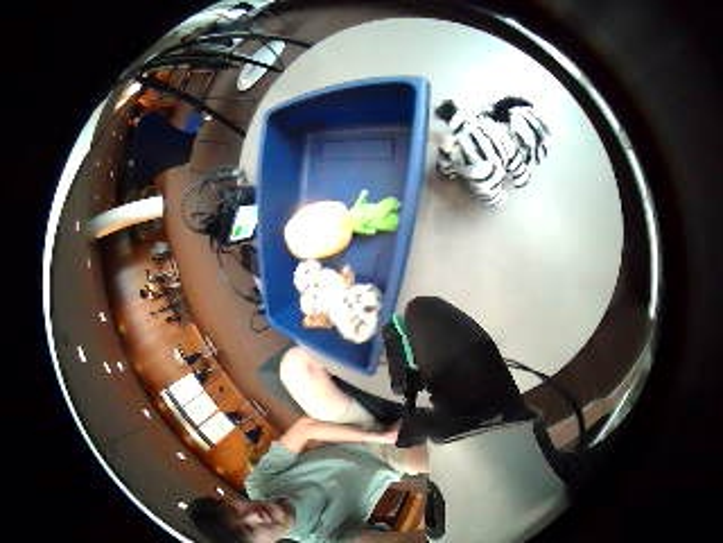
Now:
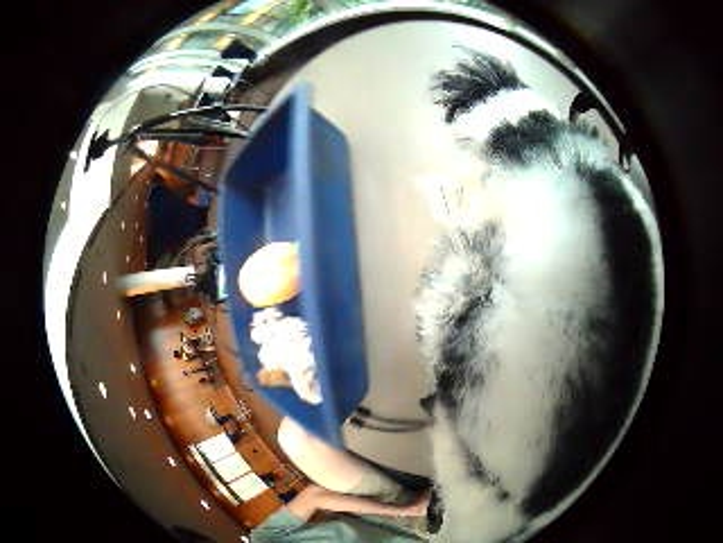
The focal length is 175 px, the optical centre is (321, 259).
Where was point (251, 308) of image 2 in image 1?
[294, 259]
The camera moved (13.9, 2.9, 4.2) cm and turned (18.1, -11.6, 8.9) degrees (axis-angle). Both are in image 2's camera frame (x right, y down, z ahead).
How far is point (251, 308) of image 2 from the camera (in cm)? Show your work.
Match in image 1: (294, 259)
Lens distortion: small
With the camera's turn undone = (294, 259) rotated by (-18.1, 11.6, -8.9) degrees = (334, 317)
Parallax in x = 334 − 251 = 83 px
Pixels from centre = 334 − 321 = 13 px
Depth = (focal length × move right − pixels from centre × move ahead) ÷ parallax = (175 × 13.9 − 13 × 4.2) ÷ 83 = (2432.5 − 54.6) ÷ 83 = 2377.9 ÷ 83 = 28.6 cm
